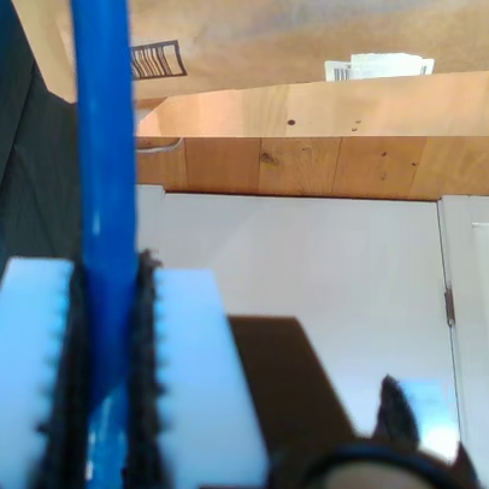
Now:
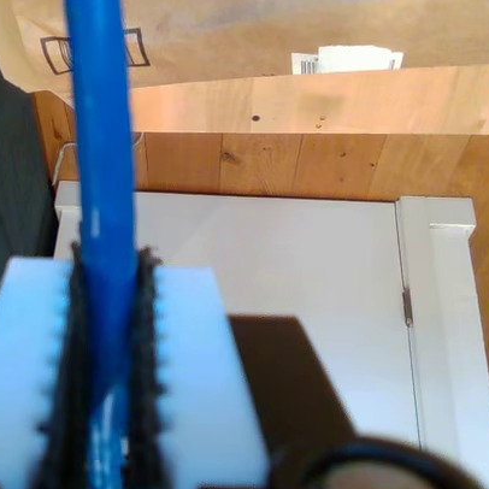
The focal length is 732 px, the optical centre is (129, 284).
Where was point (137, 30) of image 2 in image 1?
[175, 42]
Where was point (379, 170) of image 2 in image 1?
[421, 169]
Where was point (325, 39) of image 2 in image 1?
[357, 47]
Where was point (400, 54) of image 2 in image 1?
[431, 61]
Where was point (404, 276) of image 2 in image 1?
[446, 275]
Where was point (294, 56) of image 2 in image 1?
[327, 63]
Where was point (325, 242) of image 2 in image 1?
[366, 242]
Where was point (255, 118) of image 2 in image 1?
[291, 123]
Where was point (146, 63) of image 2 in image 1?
[183, 72]
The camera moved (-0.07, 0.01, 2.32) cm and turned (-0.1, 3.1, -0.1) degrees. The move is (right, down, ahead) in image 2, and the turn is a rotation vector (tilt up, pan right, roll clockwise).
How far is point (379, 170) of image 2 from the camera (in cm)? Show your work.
Same point in image 1: (421, 169)
Lens distortion: small
Corrected for the turn = (421, 169) rotated by (0.1, -3.1, 0.1) degrees = (376, 170)
Parallax in x = 376 − 379 = -3 px, too small to triangulate
Depth by eye ≈ 188.5 cm
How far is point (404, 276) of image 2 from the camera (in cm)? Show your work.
Same point in image 1: (446, 275)
Lens distortion: small
Corrected for the turn = (446, 275) rotated by (0.1, -3.1, 0.1) degrees = (400, 274)
Parallax in x = 400 − 404 = -4 px, too small to triangulate
Depth by eye ≈ 181.6 cm
